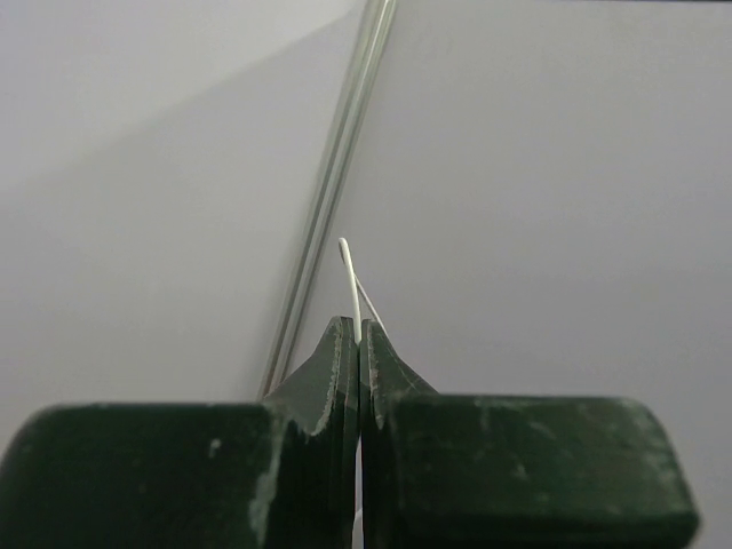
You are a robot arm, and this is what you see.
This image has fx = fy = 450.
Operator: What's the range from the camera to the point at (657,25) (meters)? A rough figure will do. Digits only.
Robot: 0.51
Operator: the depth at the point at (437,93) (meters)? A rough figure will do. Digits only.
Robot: 0.63
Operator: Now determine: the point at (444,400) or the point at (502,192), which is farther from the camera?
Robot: point at (502,192)
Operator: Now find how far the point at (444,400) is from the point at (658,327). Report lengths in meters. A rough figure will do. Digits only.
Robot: 0.56
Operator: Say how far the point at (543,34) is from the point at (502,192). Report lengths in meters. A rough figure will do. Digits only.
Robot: 0.21
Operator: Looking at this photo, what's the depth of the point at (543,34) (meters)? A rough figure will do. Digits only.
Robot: 0.57
